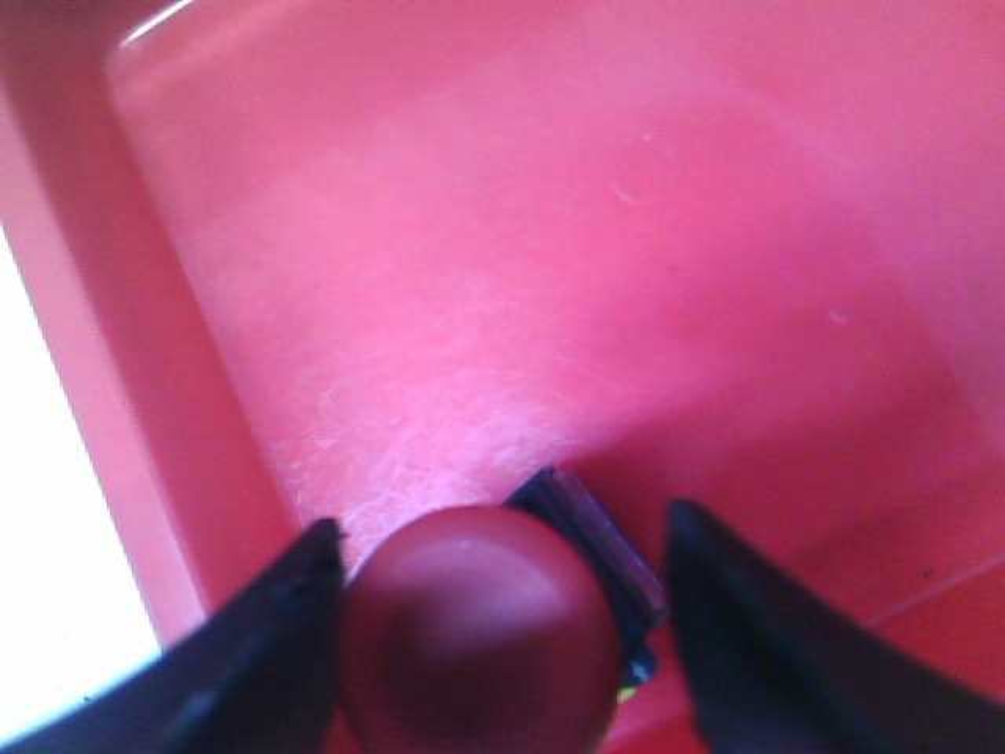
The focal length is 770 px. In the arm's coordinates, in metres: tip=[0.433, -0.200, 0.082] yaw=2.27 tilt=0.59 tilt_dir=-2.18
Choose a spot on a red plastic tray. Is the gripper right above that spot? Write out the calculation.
Red plastic tray: pixel (365, 263)
Where the gripper would land: (517, 571)
Error right in the image ≈ -0.047 m
Error up in the image ≈ 0.072 m
Image right, in the arm's axes = (cos(yaw), sin(yaw)) = (cos(2.27), sin(2.27)) = (-0.644, 0.765)
Image up, in the arm's axes = (-sin(yaw), cos(yaw)) = (-0.765, -0.644)
Move = error right × image right + error up × image up = -0.047 × (-0.644, 0.765) + 0.072 × (-0.765, -0.644) = (-0.025, -0.082) m
Target = tip + move = (0.433, -0.200) + (-0.025, -0.082) = (0.408, -0.282) m
Length of the move = √((-0.025)² + (-0.082)²) = 0.086 m
Lined up (within 0.02 m)? 0.086 ≥ 0.02, so no
